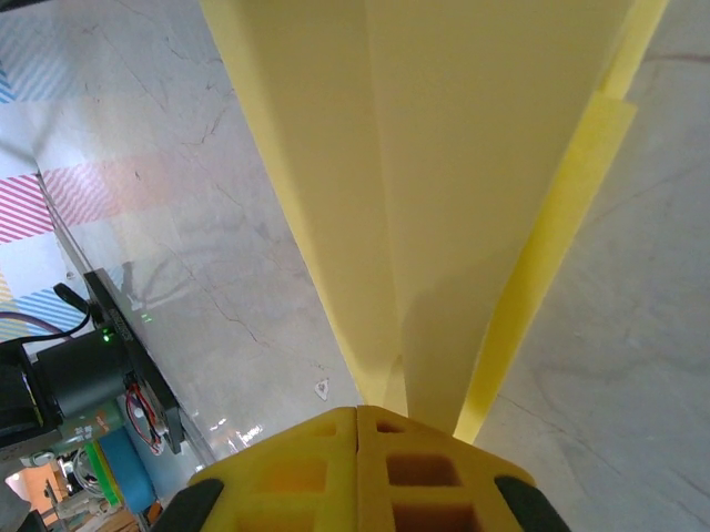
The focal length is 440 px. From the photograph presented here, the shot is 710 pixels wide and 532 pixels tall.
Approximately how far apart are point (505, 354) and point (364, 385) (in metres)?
0.04

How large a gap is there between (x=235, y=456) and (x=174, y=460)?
440 mm

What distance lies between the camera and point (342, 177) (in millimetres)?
81

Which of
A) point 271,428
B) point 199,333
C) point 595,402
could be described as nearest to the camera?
point 595,402

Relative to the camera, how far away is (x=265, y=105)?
0.09 meters

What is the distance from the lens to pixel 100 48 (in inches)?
6.90

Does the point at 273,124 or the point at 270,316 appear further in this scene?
the point at 270,316

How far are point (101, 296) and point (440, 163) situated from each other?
41.5cm

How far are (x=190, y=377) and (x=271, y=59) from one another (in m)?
0.21

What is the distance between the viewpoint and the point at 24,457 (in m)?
0.33

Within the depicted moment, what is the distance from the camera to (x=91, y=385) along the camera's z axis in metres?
0.35

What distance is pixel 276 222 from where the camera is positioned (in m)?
0.11

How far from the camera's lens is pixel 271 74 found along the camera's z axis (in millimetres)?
85

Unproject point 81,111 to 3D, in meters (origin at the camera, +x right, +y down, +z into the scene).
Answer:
(-0.149, -0.087, 0.239)

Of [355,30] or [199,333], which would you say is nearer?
[355,30]

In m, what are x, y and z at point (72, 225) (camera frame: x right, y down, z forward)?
(-0.278, -0.042, 0.432)

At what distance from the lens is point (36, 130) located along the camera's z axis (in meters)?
0.40
